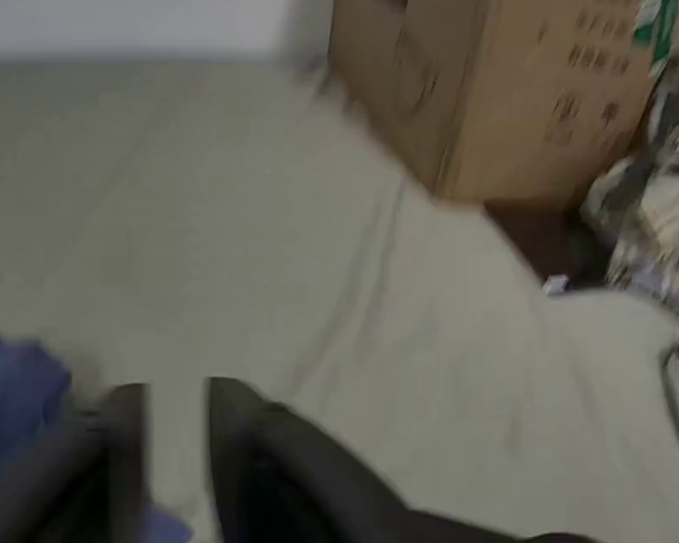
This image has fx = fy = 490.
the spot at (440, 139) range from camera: 22.8 in
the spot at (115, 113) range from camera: 25.2 in
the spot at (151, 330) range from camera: 14.2 in
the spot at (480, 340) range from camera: 17.0 in
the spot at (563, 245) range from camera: 22.8 in
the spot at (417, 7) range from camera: 23.5 in
